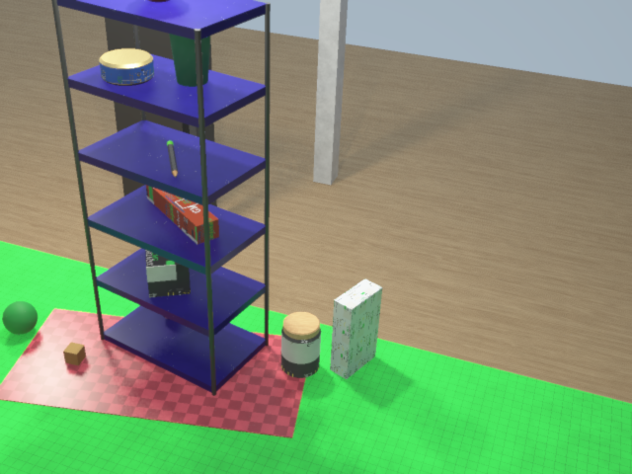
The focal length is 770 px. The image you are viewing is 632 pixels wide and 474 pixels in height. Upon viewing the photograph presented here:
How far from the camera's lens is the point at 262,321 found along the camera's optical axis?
5.268 feet

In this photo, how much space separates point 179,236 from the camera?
53.04 inches

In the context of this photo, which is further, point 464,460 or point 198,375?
point 198,375

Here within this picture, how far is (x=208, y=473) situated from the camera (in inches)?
49.75

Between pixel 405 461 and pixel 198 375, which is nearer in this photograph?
pixel 405 461

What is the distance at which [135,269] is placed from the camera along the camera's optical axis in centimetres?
148.9

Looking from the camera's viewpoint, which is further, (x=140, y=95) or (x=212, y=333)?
(x=212, y=333)

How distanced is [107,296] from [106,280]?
217 mm

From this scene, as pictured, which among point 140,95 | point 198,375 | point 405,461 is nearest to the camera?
point 140,95

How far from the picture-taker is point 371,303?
1.426 meters

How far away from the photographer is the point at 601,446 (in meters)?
1.344

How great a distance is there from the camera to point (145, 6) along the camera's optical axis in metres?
1.141

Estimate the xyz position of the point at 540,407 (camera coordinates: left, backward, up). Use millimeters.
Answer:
(-415, -1421, -315)

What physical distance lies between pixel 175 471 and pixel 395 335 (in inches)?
69.39

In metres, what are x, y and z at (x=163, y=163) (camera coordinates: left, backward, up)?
(0.256, -1.292, 0.124)

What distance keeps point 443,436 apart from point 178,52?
2.590 feet

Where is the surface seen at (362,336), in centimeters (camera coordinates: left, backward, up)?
(-8.8, -144.9, -18.7)

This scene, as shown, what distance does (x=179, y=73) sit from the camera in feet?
4.021

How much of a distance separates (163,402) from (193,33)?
678 millimetres

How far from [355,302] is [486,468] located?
359 mm

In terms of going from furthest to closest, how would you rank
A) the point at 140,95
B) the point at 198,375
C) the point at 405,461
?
1. the point at 198,375
2. the point at 405,461
3. the point at 140,95

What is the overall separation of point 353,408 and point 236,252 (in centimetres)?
35.9

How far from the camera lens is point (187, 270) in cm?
139.7
